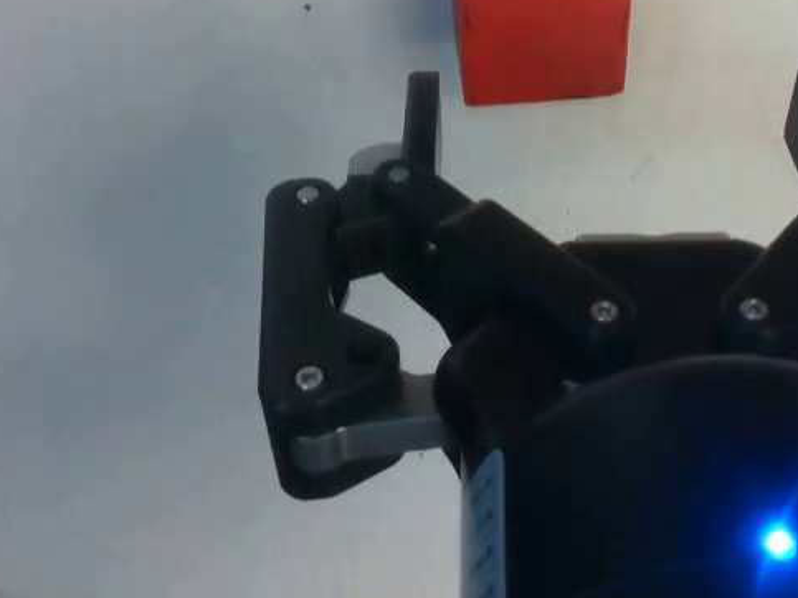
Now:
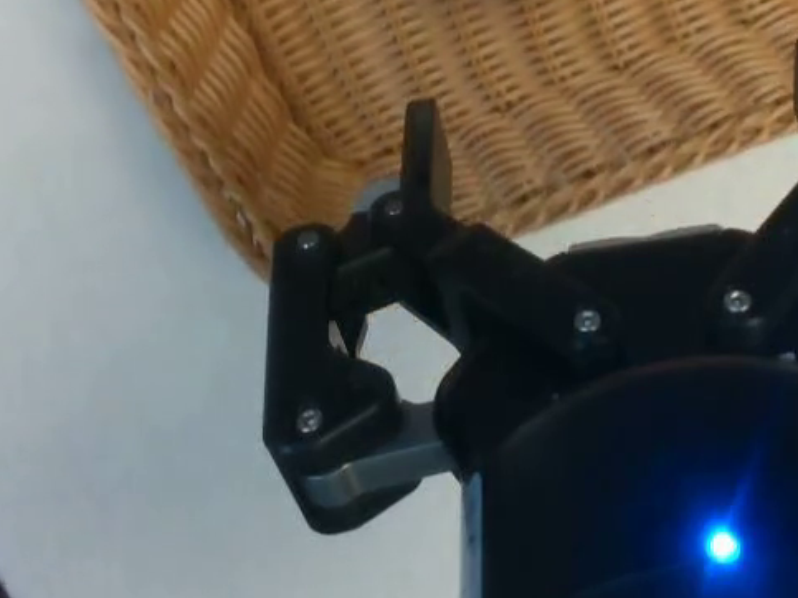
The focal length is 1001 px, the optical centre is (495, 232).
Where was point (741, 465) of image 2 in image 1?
on the gripper
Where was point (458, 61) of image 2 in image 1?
out of view
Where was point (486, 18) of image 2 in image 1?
out of view
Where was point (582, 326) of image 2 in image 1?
moved
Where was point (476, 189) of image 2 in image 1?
out of view
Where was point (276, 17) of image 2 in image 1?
out of view
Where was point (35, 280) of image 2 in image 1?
out of view
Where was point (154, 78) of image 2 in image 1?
out of view
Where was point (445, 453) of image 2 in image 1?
on the gripper
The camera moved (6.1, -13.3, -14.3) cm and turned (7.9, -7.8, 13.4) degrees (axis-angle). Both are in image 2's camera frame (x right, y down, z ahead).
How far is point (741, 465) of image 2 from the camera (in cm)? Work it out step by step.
Match in image 1: it moves with the camera, so can't triangulate
Estimated depth ~ 11.0 cm
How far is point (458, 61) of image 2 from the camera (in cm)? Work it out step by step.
Match in image 1: out of view, so can't triangulate
Estimated depth ~ 39.1 cm
